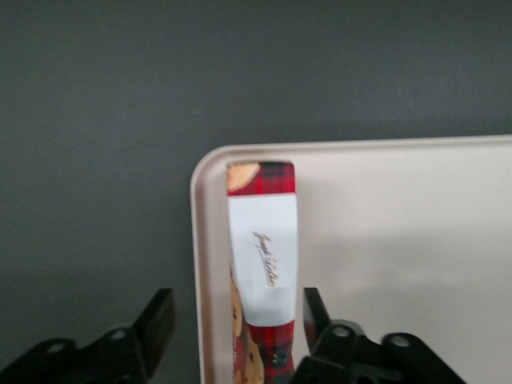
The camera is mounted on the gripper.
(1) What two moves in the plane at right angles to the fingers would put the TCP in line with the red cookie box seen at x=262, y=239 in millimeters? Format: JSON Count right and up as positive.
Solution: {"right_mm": 15, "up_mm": 30}
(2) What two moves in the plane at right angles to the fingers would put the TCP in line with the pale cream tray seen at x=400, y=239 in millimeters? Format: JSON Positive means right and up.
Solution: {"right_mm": 126, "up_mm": 4}
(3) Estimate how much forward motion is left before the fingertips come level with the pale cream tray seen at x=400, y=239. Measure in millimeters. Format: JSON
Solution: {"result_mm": 84}
